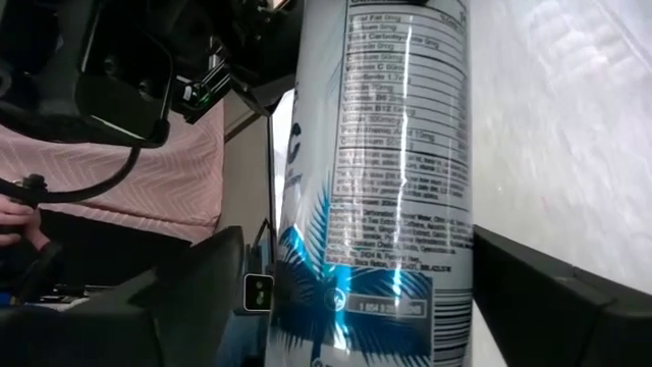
Which is at a greater distance from the camera, pixel [310, 262] or pixel [264, 236]?
Pixel [264, 236].
Camera distance of the can at [382, 184]?
Somewhere near 7.8 cm.
Pixel [491, 70] further away than pixel [315, 81]? (yes/no)
Yes.
Measured from the camera, is pixel [428, 182] farther than pixel [152, 134]? (yes/no)
No.
How far off is pixel [424, 184] from whoever took this picture?
Somewhere near 8.0 cm.
